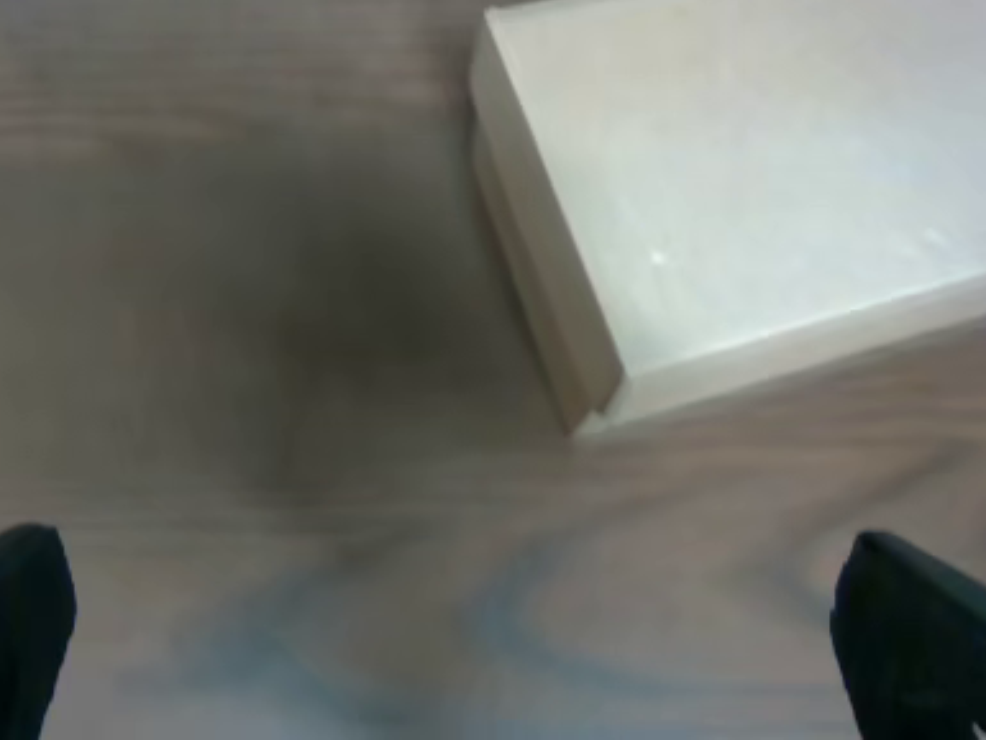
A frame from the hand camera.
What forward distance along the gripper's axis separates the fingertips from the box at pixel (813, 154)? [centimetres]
18.2 cm

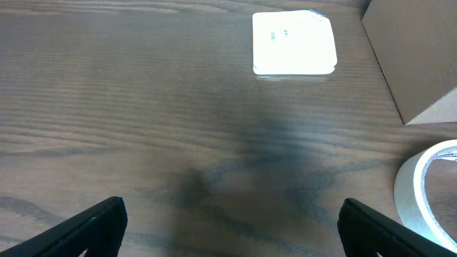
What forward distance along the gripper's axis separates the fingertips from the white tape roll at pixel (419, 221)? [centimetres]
3.7 cm

